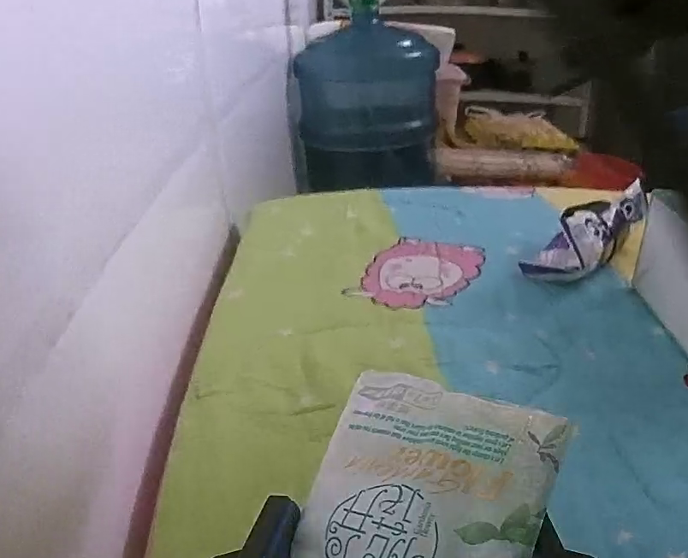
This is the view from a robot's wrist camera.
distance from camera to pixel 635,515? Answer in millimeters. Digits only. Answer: 155
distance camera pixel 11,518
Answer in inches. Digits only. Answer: 4.7
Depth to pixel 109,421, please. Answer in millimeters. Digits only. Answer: 195
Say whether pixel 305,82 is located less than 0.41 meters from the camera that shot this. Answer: No
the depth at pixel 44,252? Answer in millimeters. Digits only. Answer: 162
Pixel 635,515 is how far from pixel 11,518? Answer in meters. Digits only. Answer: 0.207
